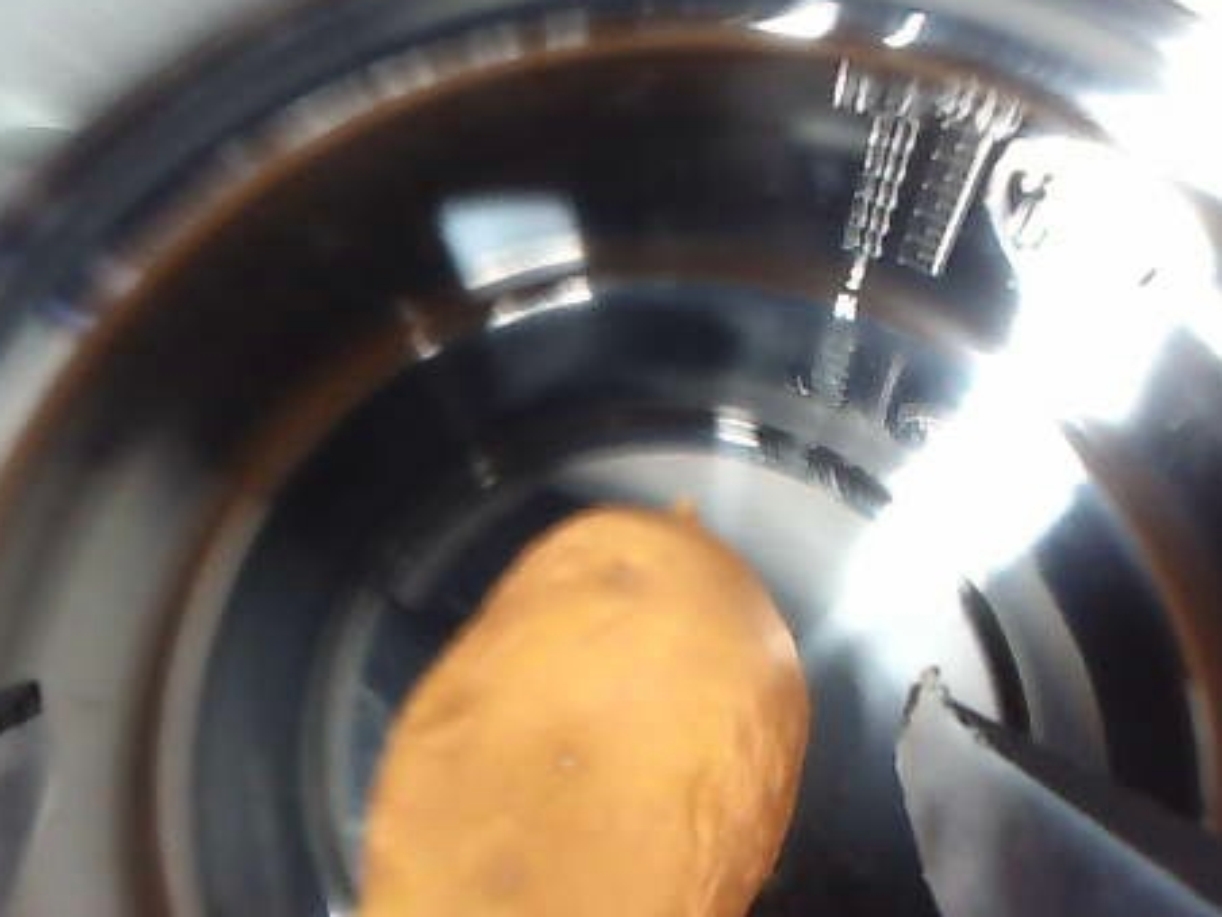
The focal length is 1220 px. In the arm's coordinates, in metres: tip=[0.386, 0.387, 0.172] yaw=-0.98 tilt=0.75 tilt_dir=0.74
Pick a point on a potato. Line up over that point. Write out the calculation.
Potato: at (582, 796)
Spot straight below the gripper: (516, 770)
Offset right in the picture ≈ 0.009 m
Offset up in the picture ≈ -0.004 m
Picture right, in the arm's axes = (cos(yaw), sin(yaw)) = (cos(-0.98), sin(-0.98)) = (0.557, -0.830)
Picture up, in the arm's axes = (-sin(yaw), cos(yaw)) = (0.830, 0.557)
Move = offset right × picture right + offset up × picture up = 0.009 × (0.557, -0.830) + (-0.004) × (0.830, 0.557) = (0.002, -0.010) m
New position = tip + move = (0.386, 0.387) + (0.002, -0.010) = (0.388, 0.377) m
Distance to move = √(0.002² + (-0.010)²) = 0.010 m
Lined up before moving (within 0.02 m)? 0.010 < 0.02, so yes
